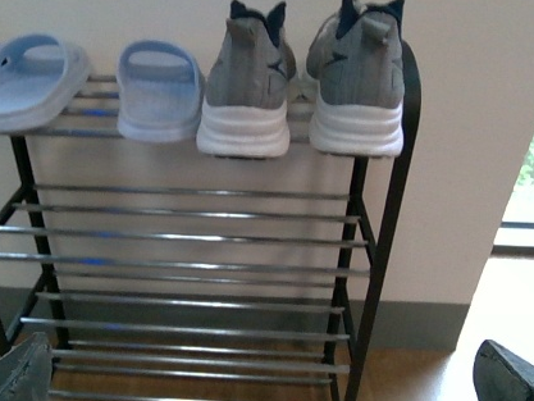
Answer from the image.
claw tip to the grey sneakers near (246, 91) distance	15.9 in
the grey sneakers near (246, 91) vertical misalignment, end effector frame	1.9 in down
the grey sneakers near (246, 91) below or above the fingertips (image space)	above
